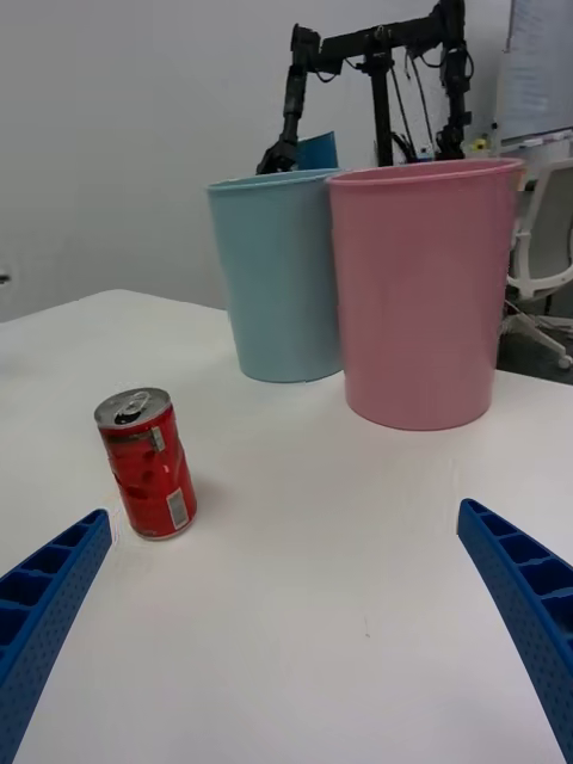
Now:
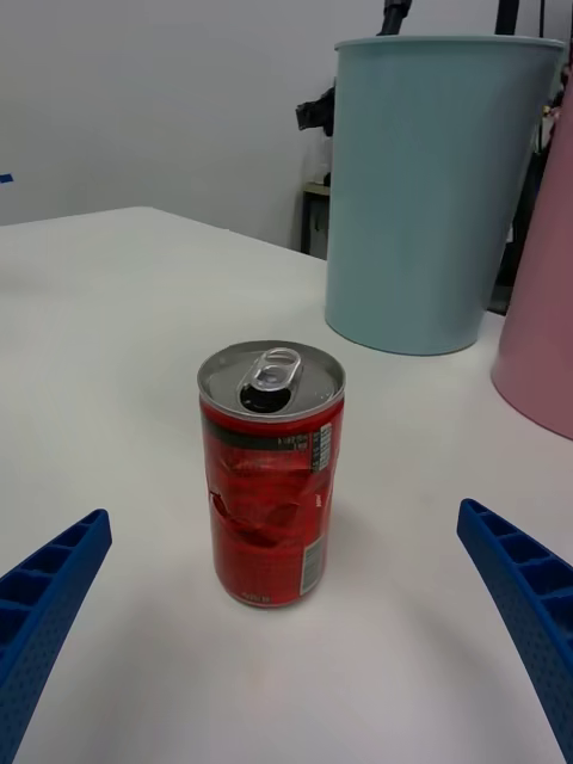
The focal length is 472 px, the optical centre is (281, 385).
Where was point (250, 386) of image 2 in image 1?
[122, 413]
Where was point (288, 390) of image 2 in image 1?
[139, 412]
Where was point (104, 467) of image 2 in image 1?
[71, 480]
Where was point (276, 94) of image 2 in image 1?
[227, 169]
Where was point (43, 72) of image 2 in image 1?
[25, 187]
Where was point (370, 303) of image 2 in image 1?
[256, 350]
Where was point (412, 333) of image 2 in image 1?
[288, 367]
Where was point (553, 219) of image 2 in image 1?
[337, 286]
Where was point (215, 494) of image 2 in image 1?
[115, 474]
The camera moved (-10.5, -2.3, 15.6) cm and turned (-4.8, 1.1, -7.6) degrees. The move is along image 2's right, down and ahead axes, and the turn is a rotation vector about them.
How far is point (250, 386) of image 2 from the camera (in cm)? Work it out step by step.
Same point in image 1: (122, 413)
Lens distortion: small
Without the rotation = (122, 413) rotated by (4.8, -1.1, 7.6) degrees = (112, 352)
Parallax in x = 112 - 250 = -138 px
Pixels from centre = 112 - 281 = -169 px
Depth = (focal length * move right - pixels from centre * move ahead) / parallax = (472 * (-10.5) - (-169) * 15.6) / (-138) = (-4956 - (-2636.4)) / (-138) = -2319.6 / (-138) = 16.8 cm
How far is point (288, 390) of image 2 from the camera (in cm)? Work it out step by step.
Same point in image 1: (139, 412)
Lens distortion: small
Without the rotation = (139, 412) rotated by (4.8, -1.1, 7.6) degrees = (129, 353)
Parallax in x = 129 - 288 = -159 px
Pixels from centre = 129 - 281 = -152 px
Depth = (focal length * move right - pixels from centre * move ahead) / parallax = (472 * (-10.5) - (-152) * 15.6) / (-159) = (-4956 - (-2371.2)) / (-159) = -2584.8 / (-159) = 16.3 cm
